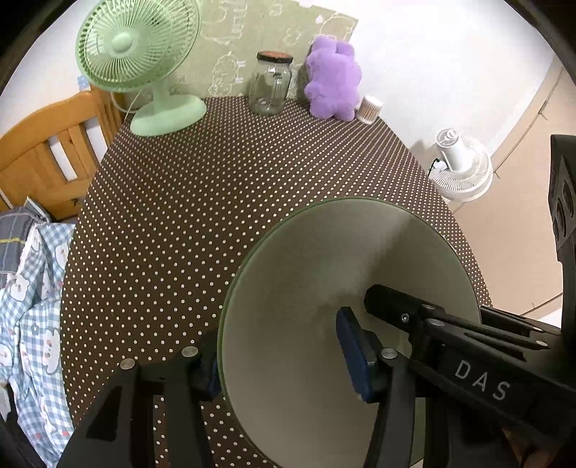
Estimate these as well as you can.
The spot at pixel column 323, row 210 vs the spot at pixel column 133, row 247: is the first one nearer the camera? yes
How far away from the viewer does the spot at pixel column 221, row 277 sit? roughly 0.229 m
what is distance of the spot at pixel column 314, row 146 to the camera roughly 0.381 m
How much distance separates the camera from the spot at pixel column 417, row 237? roughly 0.105 m
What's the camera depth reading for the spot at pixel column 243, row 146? roughly 0.342 m
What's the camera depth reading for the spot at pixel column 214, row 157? roughly 0.317 m
